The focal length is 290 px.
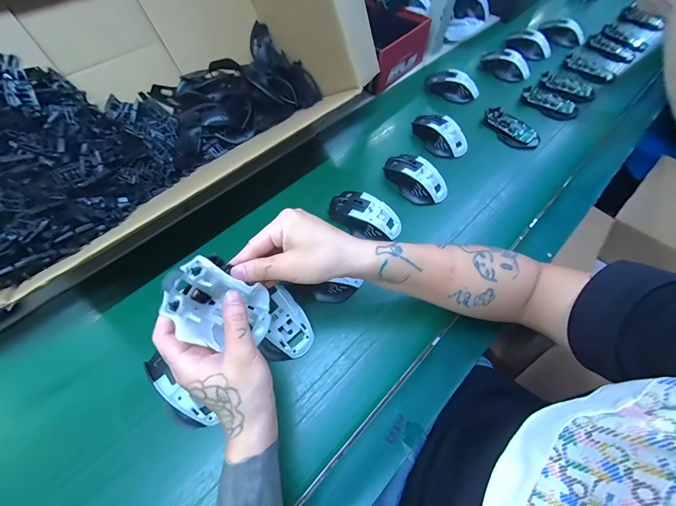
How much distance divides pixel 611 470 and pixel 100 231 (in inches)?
20.12

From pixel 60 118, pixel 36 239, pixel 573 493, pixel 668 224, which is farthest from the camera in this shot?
pixel 668 224

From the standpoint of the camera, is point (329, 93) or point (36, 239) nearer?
point (36, 239)

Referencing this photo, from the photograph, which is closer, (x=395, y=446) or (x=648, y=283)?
(x=648, y=283)

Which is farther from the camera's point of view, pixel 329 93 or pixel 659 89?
pixel 659 89

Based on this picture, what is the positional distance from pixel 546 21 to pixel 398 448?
3.605ft

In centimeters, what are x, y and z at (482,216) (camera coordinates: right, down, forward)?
(24.0, -6.0, 47.4)

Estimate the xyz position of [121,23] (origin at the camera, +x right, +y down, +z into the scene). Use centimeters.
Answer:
(-32.5, -34.4, 43.0)

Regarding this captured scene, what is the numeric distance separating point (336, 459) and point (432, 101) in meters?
0.67

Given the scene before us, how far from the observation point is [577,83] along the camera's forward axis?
64.0cm

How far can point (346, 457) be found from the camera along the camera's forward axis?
0.32 m

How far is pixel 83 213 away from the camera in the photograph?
325 millimetres

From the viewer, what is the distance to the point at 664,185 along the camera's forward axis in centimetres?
61.4

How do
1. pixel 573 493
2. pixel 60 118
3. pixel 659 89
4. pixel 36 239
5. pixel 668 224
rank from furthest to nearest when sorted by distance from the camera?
pixel 668 224 → pixel 659 89 → pixel 60 118 → pixel 36 239 → pixel 573 493

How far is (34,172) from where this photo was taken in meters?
0.33

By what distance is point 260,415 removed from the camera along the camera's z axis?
0.24 meters

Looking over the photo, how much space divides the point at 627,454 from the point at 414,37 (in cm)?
71.9

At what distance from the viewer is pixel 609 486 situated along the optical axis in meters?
0.19

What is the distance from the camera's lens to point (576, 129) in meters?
0.61

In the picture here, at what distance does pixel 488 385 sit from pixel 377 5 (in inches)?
32.39

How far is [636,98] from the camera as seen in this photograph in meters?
0.61

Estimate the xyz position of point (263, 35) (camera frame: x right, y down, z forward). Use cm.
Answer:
(-13.4, -39.0, 51.2)

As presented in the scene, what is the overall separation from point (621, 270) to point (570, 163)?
424 mm
